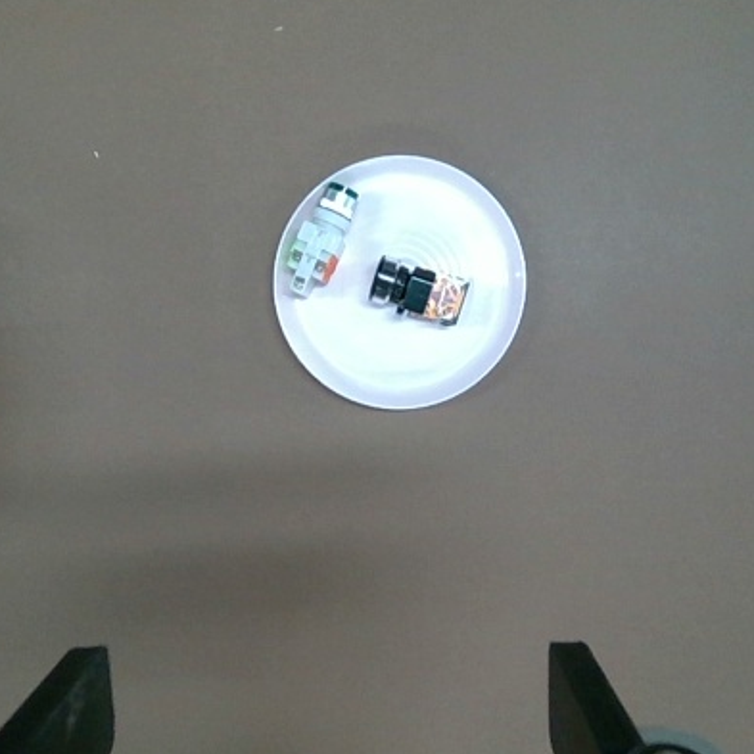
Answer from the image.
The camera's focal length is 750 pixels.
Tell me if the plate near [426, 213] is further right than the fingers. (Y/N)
Y.
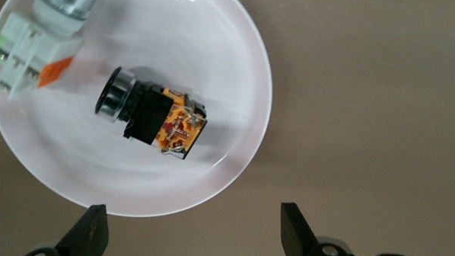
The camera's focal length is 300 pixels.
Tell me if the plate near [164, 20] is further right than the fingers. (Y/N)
N.
